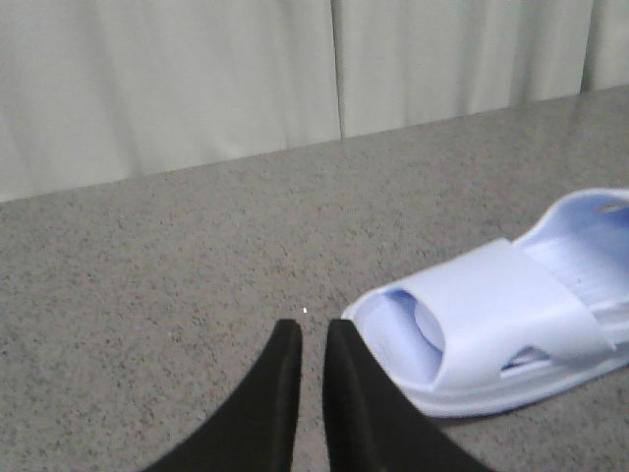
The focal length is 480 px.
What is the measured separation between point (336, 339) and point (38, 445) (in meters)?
0.246

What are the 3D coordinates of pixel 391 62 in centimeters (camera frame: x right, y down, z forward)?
(9.5, -19.1, 60.2)

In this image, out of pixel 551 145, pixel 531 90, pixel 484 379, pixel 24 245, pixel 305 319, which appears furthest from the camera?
pixel 531 90

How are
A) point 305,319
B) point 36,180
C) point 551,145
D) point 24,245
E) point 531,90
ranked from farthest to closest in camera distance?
1. point 531,90
2. point 551,145
3. point 36,180
4. point 24,245
5. point 305,319

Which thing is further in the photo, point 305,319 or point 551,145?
point 551,145

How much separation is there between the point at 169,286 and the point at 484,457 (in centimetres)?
24.7

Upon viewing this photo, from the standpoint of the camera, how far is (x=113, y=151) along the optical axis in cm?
53.3

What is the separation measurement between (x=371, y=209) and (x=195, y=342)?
0.695 ft

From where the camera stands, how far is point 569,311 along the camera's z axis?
9.94 inches

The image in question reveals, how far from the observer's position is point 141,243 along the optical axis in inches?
16.93

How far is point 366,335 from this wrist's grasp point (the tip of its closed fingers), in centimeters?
15.9

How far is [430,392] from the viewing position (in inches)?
9.61

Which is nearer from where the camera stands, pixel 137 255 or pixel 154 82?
pixel 137 255

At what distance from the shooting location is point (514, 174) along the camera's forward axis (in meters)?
0.513

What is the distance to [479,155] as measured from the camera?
55.7 cm

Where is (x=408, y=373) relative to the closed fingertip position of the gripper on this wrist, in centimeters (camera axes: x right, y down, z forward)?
(5.1, 5.2, 14.6)

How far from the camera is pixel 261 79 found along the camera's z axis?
553 millimetres

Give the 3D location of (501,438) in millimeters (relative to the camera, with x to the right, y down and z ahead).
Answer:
(97, 115, 255)

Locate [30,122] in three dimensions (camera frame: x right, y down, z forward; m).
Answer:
(-0.283, -0.093, 0.487)

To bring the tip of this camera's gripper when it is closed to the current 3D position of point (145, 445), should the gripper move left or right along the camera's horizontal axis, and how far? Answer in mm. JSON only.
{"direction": "left", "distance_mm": 90}

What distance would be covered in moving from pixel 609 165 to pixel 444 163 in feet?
0.559

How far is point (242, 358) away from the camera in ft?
1.019

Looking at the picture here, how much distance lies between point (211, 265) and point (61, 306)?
113 millimetres

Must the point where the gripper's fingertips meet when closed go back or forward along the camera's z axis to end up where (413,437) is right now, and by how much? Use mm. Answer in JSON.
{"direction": "back", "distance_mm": 47}

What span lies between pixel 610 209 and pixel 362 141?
0.332 metres

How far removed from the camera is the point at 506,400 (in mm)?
259

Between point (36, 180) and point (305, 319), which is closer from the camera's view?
point (305, 319)
